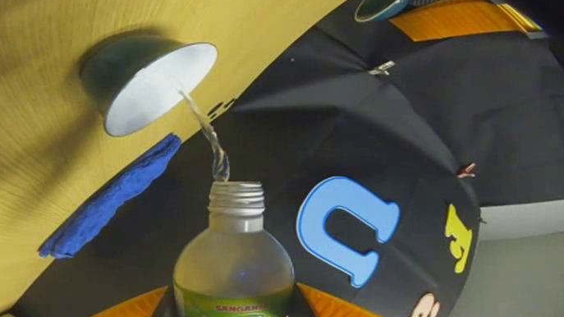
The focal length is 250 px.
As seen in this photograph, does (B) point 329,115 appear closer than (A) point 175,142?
No

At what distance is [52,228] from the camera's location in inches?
8.66

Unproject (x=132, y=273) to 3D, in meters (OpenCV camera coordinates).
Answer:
(-0.290, 0.249, 0.374)

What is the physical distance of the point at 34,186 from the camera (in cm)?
13.7

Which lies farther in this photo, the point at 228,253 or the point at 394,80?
the point at 394,80

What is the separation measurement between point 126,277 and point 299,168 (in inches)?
21.03

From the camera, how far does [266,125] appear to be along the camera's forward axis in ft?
2.406

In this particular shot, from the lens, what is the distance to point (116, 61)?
113mm

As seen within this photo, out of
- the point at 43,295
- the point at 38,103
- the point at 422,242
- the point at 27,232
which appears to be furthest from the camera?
the point at 422,242

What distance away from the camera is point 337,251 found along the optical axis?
575 millimetres

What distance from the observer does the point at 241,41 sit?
33.1cm

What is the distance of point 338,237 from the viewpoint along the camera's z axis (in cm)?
64.1

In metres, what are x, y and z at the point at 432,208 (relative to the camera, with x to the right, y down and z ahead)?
(0.535, 0.152, 0.715)

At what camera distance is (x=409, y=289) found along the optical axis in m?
0.638

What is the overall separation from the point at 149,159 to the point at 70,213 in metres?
0.165

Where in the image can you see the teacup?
[143, 84]

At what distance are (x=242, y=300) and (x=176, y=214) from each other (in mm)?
449

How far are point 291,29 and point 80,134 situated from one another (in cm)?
50.6

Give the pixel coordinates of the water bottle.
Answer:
[234, 276]
